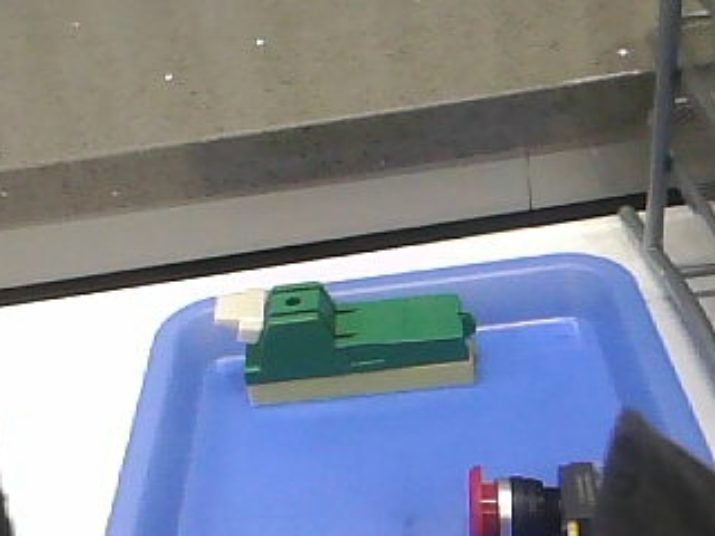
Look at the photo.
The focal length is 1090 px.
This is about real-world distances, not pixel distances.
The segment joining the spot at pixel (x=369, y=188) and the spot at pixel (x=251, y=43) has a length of 6.7 inches.
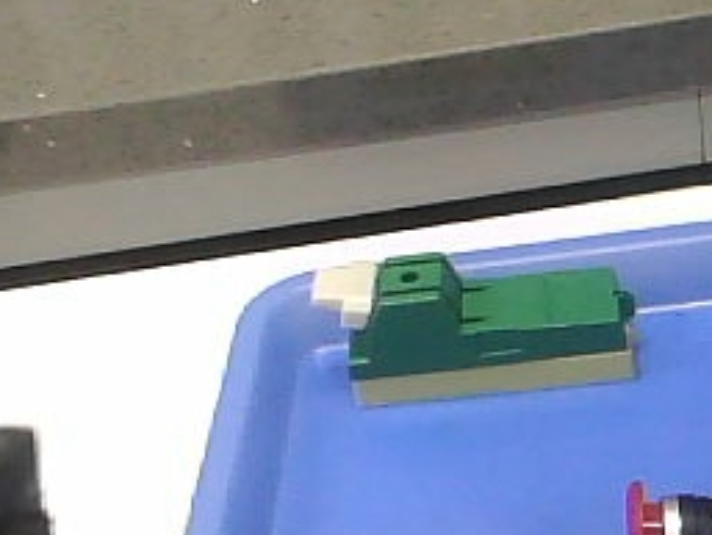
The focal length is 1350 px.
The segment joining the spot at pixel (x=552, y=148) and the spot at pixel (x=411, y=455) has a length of 8.1 inches.
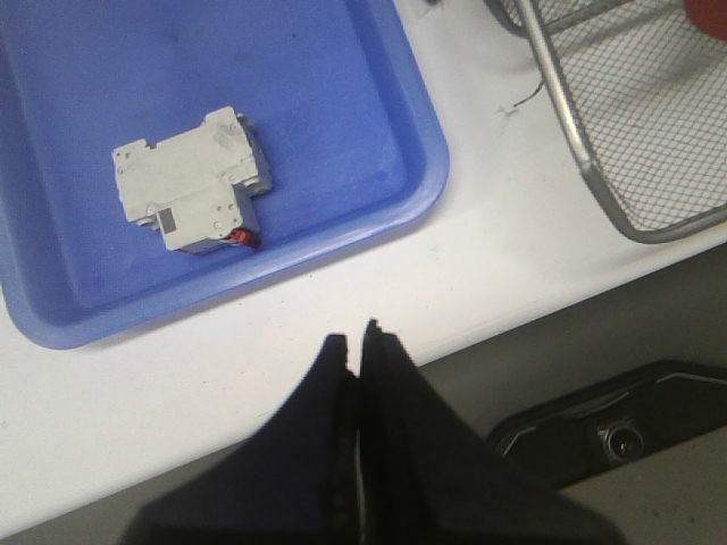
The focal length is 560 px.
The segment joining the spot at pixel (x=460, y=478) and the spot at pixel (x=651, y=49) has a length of 12.8 inches.
